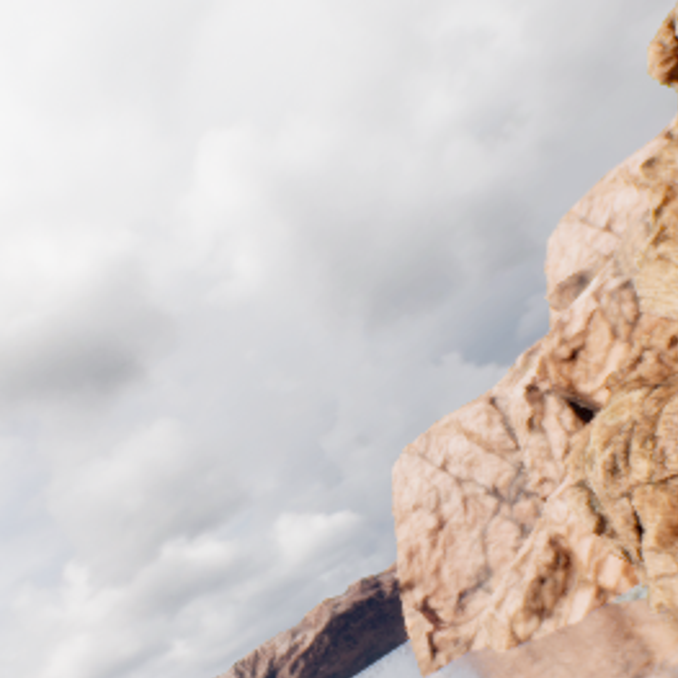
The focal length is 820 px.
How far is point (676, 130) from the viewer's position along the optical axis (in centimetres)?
6525

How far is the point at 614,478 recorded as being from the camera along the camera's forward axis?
71272 millimetres

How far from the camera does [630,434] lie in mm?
72323

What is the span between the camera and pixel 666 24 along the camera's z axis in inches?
2222

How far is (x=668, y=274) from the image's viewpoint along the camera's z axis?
7027 cm

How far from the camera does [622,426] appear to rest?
73303 mm
